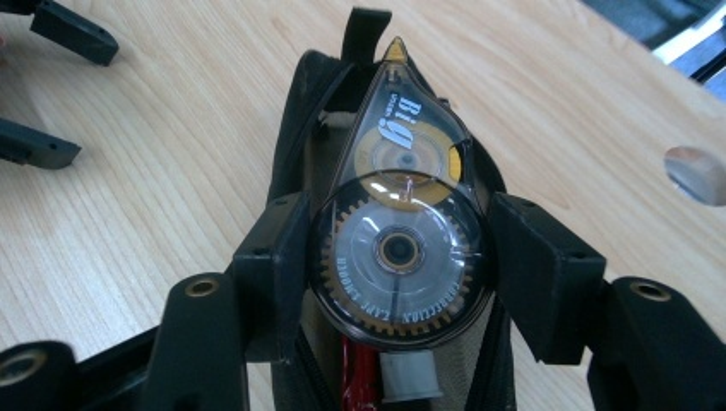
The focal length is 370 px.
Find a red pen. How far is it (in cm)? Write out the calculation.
Pixel: (360, 382)
Edges: (343, 374), (379, 374)
Apparent size = 379 - 343 = 36 px
Real size ≈ 1.6 cm
Depth = focal length · real size / apparent size = 370 · 1.6 / 36 = 16.4 cm
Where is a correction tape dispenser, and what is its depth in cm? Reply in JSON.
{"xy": [403, 232], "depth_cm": 8.5}
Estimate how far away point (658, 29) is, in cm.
135.5
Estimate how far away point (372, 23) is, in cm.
17.2
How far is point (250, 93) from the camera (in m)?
0.245
